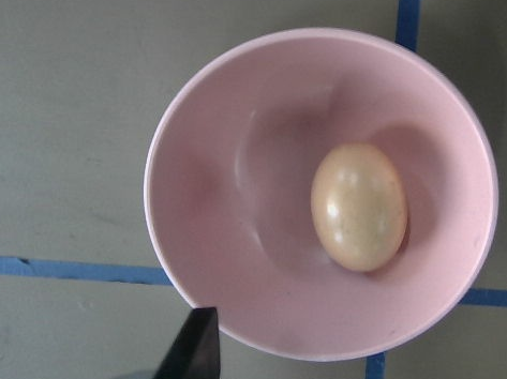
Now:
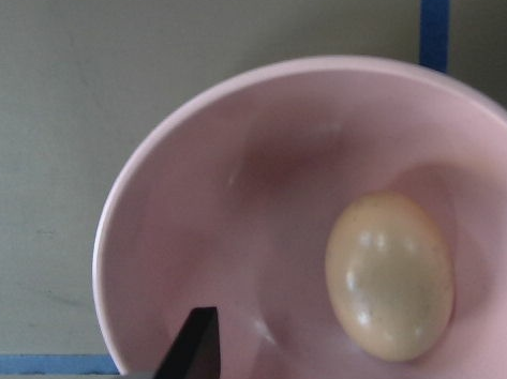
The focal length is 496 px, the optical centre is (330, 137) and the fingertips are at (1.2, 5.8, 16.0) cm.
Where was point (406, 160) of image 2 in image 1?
[380, 120]
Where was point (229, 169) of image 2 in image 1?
[246, 115]
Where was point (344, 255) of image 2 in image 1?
[325, 187]
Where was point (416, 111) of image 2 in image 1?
[390, 81]
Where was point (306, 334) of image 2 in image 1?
[292, 247]
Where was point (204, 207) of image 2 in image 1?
[224, 143]
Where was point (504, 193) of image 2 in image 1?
[448, 150]
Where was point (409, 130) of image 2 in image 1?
[384, 96]
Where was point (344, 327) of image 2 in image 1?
[321, 241]
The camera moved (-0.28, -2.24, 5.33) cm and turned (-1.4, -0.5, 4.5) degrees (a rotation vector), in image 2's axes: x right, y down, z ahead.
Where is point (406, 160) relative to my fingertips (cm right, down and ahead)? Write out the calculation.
In image 1: (380, 120)
Lens distortion: small
With the camera's turn undone = (380, 120) rotated by (1.4, 0.5, -4.5) degrees = (382, 104)
Shift in y = 104 - 160 = -56 px
Pixels from centre = 104 - 137 = -33 px
Depth = (focal length * move down - pixels from centre * move ahead) / shift = (496 * (-2.24) - (-33) * 5.33) / (-56) = (-1111.04 - (-175.89)) / (-56) = -935.15 / (-56) = 16.7 cm
Right of the camera = (x - centre x) * depth / focal length = (406 - 330) * 16.7 / 496 = 2.6 cm
Down from the camera = (y - centre y) * depth / focal length = (160 - 137) * 16.7 / 496 = 0.8 cm
Offset = (right, down, depth) - fingertips = (2.6, 0.8, 16.7) - (1.2, 5.8, 16.0) = (1.4, -5.0, 0.7) cm
Between the fingers? no
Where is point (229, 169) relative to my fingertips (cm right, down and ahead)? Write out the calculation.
In image 1: (246, 115)
Lens distortion: small
With the camera's turn undone = (246, 115) rotated by (1.4, 0.5, -4.5) degrees = (248, 109)
Shift in y = 109 - 169 = -60 px
Pixels from centre = 109 - 137 = -28 px
Depth = (focal length * move down - pixels from centre * move ahead) / shift = (496 * (-2.24) - (-28) * 5.33) / (-60) = (-1111.04 - (-149.24)) / (-60) = -961.8 / (-60) = 16.0 cm
Right of the camera = (x - centre x) * depth / focal length = (229 - 330) * 16.0 / 496 = -3.3 cm
Down from the camera = (y - centre y) * depth / focal length = (169 - 137) * 16.0 / 496 = 1.0 cm
Offset = (right, down, depth) - fingertips = (-3.3, 1.0, 16.0) - (1.2, 5.8, 16.0) = (-4.5, -4.8, 0.0) cm
Between the fingers? no
